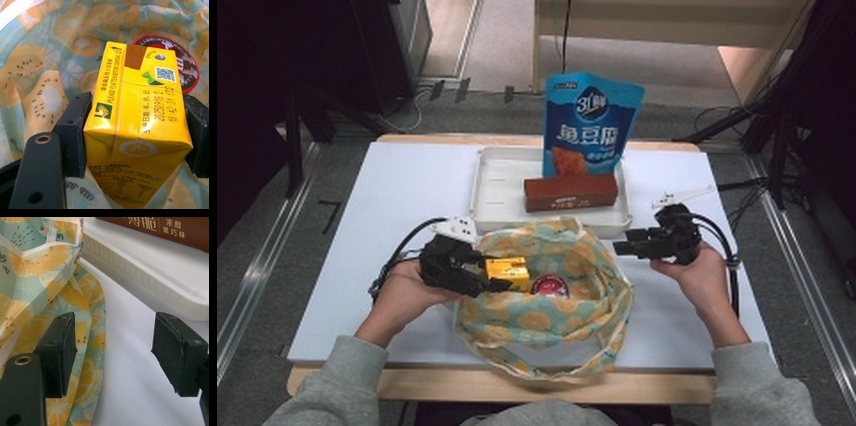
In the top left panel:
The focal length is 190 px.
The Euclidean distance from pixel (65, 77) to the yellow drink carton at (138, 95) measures 141 mm.
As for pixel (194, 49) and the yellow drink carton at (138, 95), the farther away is pixel (194, 49).
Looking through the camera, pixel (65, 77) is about 212 mm away.
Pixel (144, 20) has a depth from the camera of 217 mm.
